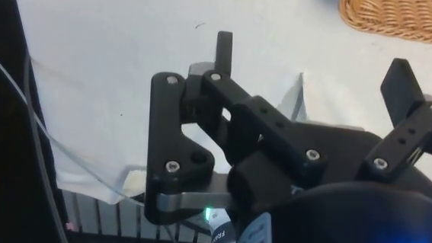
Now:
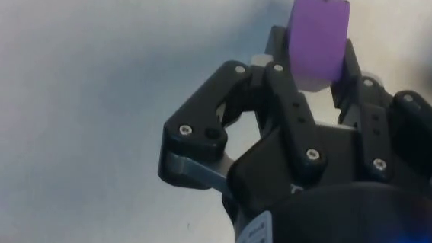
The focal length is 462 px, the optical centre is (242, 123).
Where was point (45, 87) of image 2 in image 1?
[109, 14]
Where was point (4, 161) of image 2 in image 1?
[89, 61]
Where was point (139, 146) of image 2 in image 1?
[165, 47]
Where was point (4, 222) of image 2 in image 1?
[90, 101]
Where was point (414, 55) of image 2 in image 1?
out of view
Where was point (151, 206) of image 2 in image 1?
hidden
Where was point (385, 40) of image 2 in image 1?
out of view
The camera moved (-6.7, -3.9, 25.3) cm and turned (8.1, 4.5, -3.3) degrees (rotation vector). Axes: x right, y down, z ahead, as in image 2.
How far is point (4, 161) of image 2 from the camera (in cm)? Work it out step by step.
Match in image 1: (89, 61)
Lens distortion: small
Corrected for the turn = (89, 61) rotated by (-8.1, -4.5, 3.3) degrees = (51, 116)
Parallax in x = 51 - 4 = 47 px
Pixels from centre = 51 - 242 = -191 px
Depth = (focal length * move right - pixels from centre * move ahead) / parallax = (462 * (-6.7) - (-191) * 25.3) / 47 = (-3095.4 - (-4832.3)) / 47 = 1736.9 / 47 = 37.0 cm
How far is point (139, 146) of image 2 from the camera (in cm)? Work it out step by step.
Match in image 1: (165, 47)
Lens distortion: small
Corrected for the turn = (165, 47) rotated by (-8.1, -4.5, 3.3) degrees = (131, 107)
Parallax in y = 107 - 146 = -39 px
Pixels from centre = 107 - 123 = -16 px
Depth = (focal length * move down - pixels from centre * move ahead) / parallax = (462 * (-3.9) - (-16) * 25.3) / (-39) = (-1801.8 - (-404.8)) / (-39) = -1397 / (-39) = 35.8 cm
